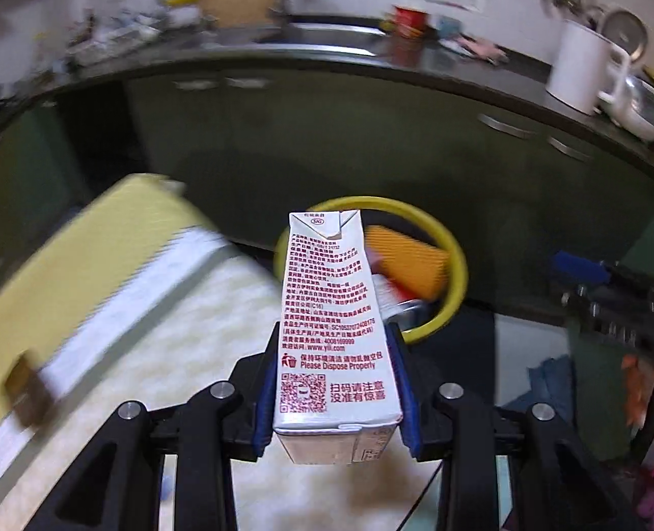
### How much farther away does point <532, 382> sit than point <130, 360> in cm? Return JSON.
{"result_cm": 68.3}

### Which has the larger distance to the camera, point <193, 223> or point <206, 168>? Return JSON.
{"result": "point <206, 168>"}

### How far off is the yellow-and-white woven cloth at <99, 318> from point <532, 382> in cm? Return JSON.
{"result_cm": 126.1}

